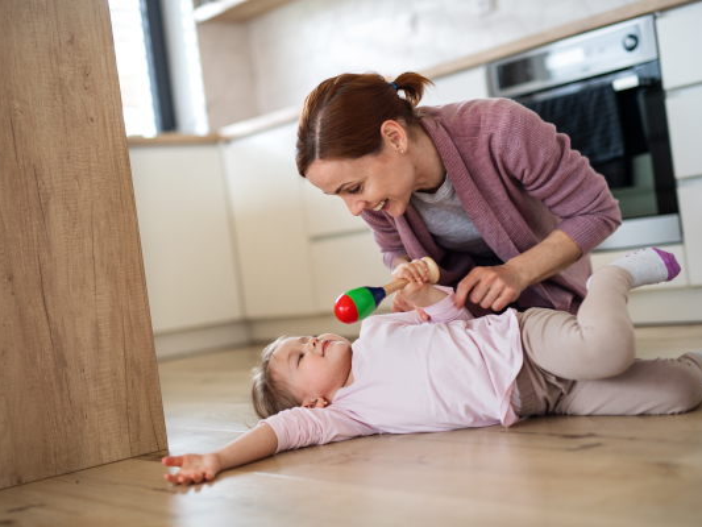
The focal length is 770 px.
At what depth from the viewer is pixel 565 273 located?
157 centimetres

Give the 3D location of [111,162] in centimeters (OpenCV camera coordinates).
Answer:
(-41, -17, 132)

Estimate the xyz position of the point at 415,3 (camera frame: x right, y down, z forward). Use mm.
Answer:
(269, -1086, 3228)

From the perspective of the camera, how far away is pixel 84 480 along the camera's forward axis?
1.20m

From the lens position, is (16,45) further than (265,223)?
No

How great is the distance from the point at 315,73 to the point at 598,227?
2.45 meters

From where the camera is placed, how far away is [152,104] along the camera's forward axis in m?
3.86

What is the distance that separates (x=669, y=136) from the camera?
6.78 ft

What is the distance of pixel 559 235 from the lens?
1456 millimetres

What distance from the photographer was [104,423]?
1293 mm

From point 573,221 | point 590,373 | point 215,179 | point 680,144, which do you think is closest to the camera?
point 590,373

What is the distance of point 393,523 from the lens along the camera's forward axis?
817 mm

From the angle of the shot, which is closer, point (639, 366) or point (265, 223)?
point (639, 366)

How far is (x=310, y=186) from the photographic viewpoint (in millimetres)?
2946

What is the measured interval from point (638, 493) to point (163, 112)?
3.45 meters

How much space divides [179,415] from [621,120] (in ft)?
4.62

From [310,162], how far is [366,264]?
144cm

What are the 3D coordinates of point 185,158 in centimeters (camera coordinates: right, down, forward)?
(-69, -43, 319)

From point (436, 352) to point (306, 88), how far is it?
2.68 meters

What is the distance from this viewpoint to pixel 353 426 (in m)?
1.30

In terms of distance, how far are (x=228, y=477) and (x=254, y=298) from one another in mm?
2187

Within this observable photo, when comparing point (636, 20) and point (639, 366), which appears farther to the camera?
point (636, 20)

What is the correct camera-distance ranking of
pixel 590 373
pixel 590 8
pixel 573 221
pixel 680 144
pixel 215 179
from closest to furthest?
pixel 590 373
pixel 573 221
pixel 680 144
pixel 590 8
pixel 215 179
